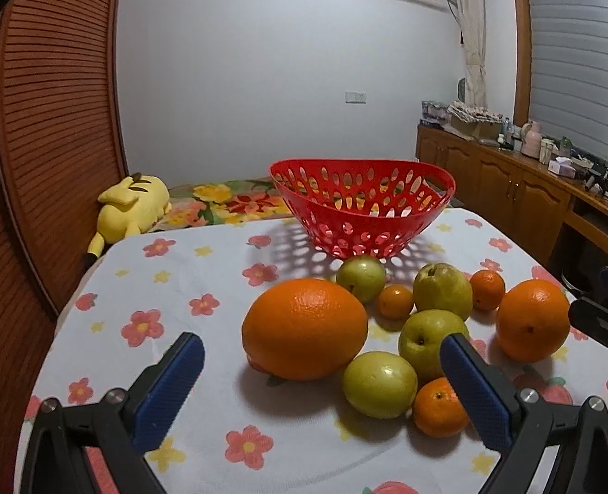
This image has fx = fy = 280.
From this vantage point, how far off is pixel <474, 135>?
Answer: around 1.53 m
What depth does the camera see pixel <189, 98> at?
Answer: around 1.78 m
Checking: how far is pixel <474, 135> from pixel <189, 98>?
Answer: around 2.05 m
